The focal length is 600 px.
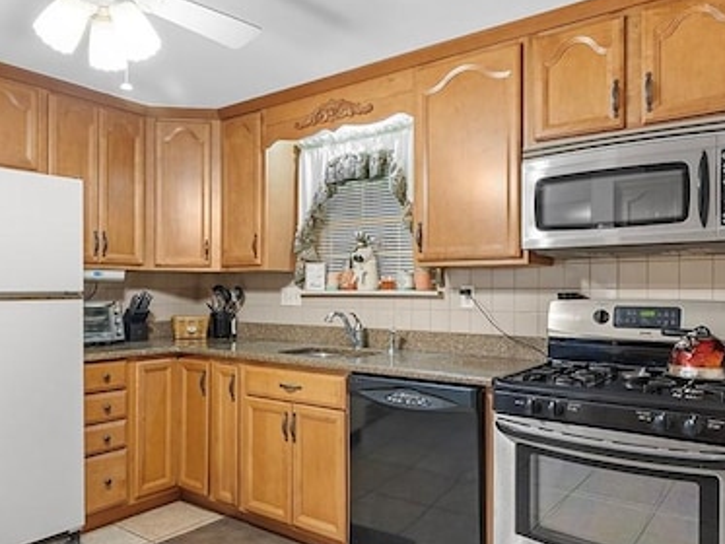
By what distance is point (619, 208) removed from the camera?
237 cm

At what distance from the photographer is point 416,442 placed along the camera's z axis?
2.46 meters

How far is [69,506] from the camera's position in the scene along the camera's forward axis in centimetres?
271

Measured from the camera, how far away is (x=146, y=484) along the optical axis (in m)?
3.22

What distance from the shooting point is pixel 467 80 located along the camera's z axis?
279 cm

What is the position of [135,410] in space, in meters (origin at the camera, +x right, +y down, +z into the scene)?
(-1.24, 0.76, 3.17)

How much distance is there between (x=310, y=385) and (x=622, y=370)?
1.35 metres

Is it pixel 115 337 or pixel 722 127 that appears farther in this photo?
pixel 115 337

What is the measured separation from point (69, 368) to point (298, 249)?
1.50 metres

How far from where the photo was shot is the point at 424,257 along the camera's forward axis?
2919 millimetres

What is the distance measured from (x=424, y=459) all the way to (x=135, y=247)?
7.09 ft

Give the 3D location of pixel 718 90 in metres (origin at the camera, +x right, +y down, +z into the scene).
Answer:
(1.25, -0.64, 2.24)

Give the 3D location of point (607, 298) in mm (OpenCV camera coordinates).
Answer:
(1069, 120, 2715)

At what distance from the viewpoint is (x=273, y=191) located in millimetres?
3622

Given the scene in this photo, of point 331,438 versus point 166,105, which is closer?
point 331,438

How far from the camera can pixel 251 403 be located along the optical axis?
306cm

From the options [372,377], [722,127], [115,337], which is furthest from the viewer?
[115,337]

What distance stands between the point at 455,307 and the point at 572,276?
606 millimetres

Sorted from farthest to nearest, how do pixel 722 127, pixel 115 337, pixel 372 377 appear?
pixel 115 337 → pixel 372 377 → pixel 722 127

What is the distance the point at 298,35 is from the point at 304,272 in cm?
149

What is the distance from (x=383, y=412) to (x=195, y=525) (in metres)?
1.34

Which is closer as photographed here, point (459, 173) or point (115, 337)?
point (459, 173)

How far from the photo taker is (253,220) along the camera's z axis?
141 inches
